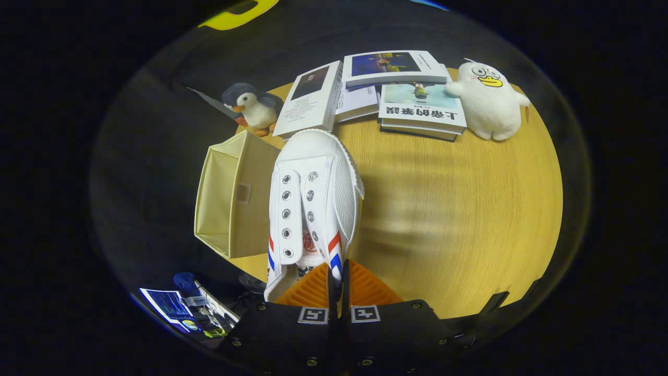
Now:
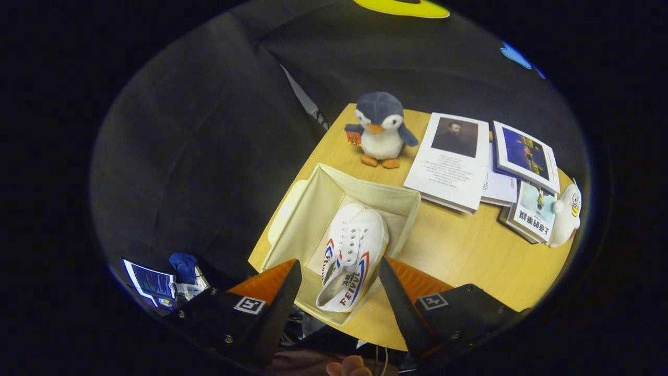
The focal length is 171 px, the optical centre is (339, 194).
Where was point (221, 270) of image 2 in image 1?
[214, 278]
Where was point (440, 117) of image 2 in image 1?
[302, 76]
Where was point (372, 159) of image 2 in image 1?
[260, 130]
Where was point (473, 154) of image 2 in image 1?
[319, 88]
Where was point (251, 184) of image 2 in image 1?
hidden
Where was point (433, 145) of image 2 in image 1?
[292, 98]
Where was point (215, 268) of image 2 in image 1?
[209, 277]
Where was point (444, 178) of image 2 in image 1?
[296, 116]
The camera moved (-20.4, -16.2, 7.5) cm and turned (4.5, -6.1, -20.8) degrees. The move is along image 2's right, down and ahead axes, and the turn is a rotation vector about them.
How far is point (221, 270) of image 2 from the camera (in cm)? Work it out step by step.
Same point in image 1: (214, 278)
Lens distortion: too large to triangulate
Depth by eye ≈ 81.1 cm
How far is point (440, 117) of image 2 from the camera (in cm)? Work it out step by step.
Same point in image 1: (302, 76)
Lens distortion: too large to triangulate
Depth by eye ≈ 37.7 cm
